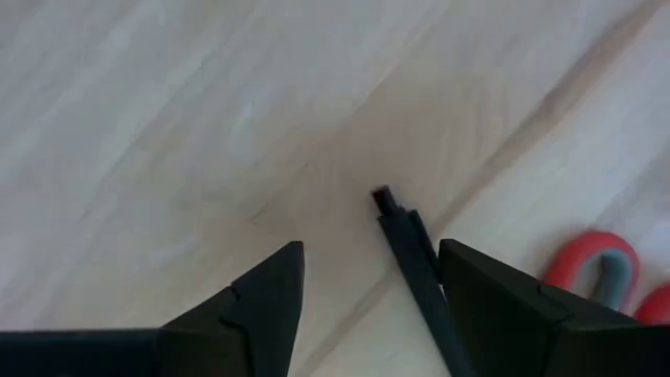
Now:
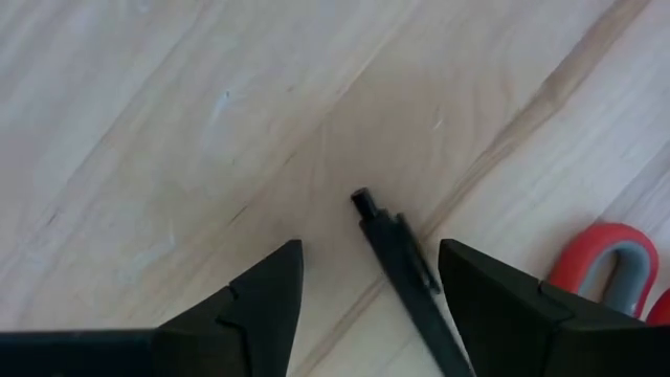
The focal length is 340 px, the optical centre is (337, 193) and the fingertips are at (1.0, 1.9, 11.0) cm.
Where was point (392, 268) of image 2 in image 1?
[404, 262]
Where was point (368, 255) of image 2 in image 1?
[384, 249]
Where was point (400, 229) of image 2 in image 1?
[414, 225]
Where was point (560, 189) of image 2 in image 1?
[555, 200]
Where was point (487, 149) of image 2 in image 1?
[489, 159]
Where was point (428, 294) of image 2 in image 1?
[437, 286]
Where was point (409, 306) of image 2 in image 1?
[418, 299]
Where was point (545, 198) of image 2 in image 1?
[542, 205]
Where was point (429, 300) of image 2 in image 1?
[434, 291]
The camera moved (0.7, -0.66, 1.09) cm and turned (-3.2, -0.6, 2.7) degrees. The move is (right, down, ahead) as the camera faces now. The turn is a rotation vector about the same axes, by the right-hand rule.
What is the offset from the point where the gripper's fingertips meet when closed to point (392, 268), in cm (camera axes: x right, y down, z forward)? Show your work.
Same point in image 1: (404, 262)
Lens distortion: small
With the camera's turn undone = (404, 262) rotated by (3.2, 0.6, -2.7) degrees = (410, 239)
Disparity in y = 239 - 268 = -29 px
Pixels from centre = 239 - 193 = 46 px
Depth = (focal length × move down - pixels from centre × move ahead) / disparity = (340 × (-0.66) - 46 × 1.09) / (-29) = (-224.4 - 50.14) / (-29) = -274.54 / (-29) = 9.5 cm
Right of the camera = (x - centre x) × depth / focal length = (392 - 337) × 9.5 / 340 = 1.5 cm
Down from the camera = (y - centre y) × depth / focal length = (268 - 193) × 9.5 / 340 = 2.1 cm
Offset = (right, down, depth) - fingertips = (1.5, 2.1, 9.5) - (1.0, 1.9, 11.0) = (0.5, 0.2, -1.5) cm
Is that point where the fingertips would close? yes
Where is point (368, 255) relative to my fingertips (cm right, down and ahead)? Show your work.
Same point in image 1: (384, 249)
Lens distortion: small
With the camera's turn undone = (384, 249) rotated by (3.2, 0.6, -2.7) degrees = (389, 227)
Disparity in y = 227 - 255 = -28 px
Pixels from centre = 227 - 193 = 34 px
Depth = (focal length × move down - pixels from centre × move ahead) / disparity = (340 × (-0.66) - 34 × 1.09) / (-28) = (-224.4 - 37.06) / (-28) = -261.46 / (-28) = 9.3 cm
Right of the camera = (x - centre x) × depth / focal length = (368 - 337) × 9.3 / 340 = 0.8 cm
Down from the camera = (y - centre y) × depth / focal length = (255 - 193) × 9.3 / 340 = 1.7 cm
Offset = (right, down, depth) - fingertips = (0.8, 1.7, 9.3) - (1.0, 1.9, 11.0) = (-0.2, -0.2, -1.7) cm
Is that point where the fingertips would close? yes
